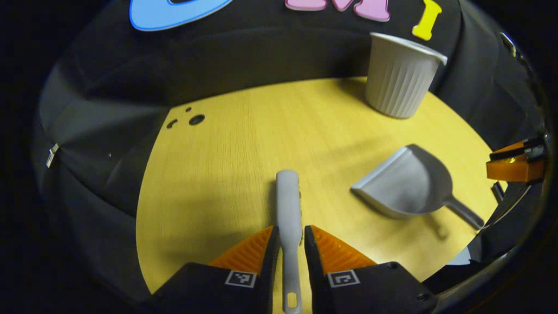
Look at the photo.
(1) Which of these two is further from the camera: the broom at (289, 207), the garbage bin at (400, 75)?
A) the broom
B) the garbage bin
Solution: B
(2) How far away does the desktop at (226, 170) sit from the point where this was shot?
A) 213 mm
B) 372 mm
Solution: B
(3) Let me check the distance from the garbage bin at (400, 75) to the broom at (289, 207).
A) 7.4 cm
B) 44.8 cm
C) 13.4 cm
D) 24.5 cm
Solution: B
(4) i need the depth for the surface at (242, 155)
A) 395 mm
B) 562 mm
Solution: A
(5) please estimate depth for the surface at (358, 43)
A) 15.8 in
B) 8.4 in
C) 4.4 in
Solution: A
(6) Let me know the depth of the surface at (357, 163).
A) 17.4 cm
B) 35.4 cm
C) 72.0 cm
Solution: B
